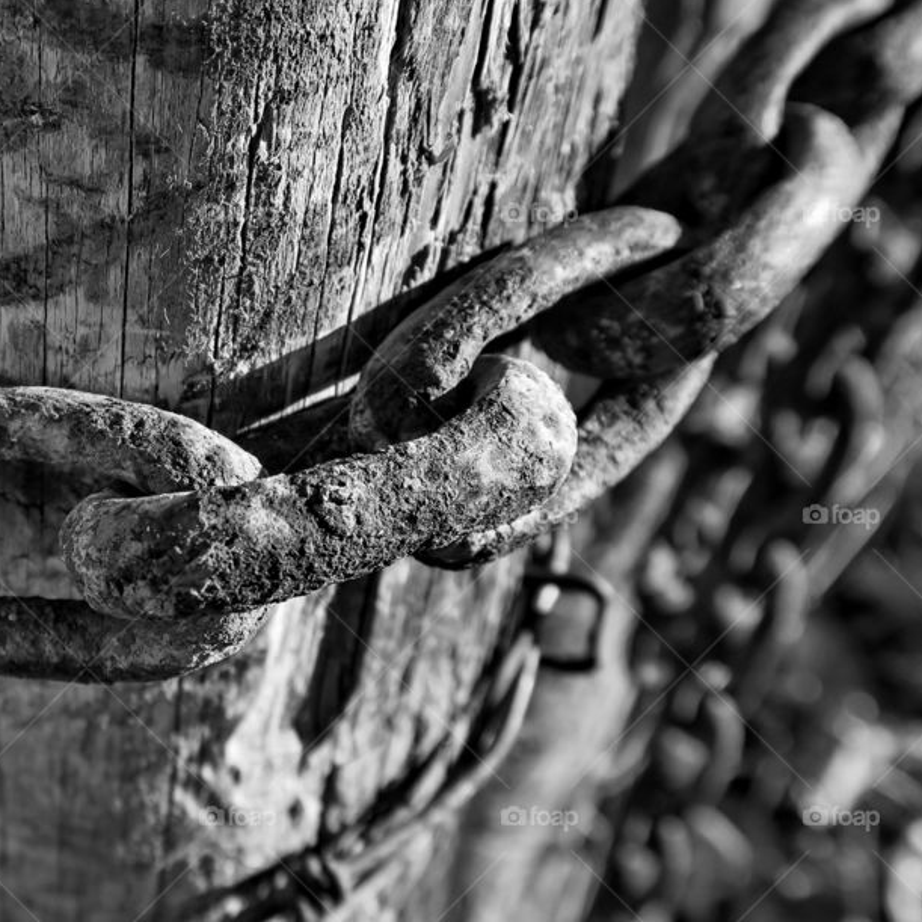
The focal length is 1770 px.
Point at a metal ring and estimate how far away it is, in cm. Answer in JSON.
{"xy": [329, 510], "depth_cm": 32.2}
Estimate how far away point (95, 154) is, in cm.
33.7
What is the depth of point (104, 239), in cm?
34.6
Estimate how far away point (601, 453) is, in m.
0.370
